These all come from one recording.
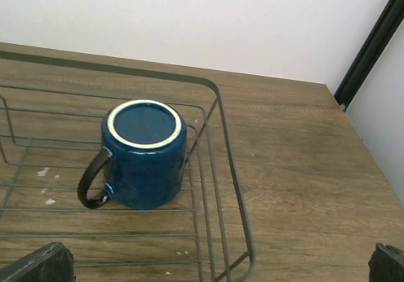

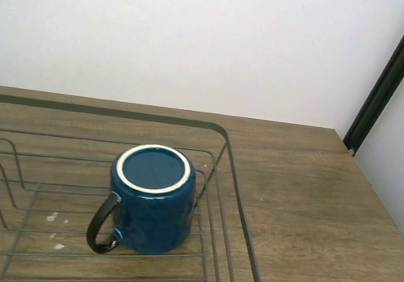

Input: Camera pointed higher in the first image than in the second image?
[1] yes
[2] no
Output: [2]
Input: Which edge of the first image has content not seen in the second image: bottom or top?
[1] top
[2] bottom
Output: [2]
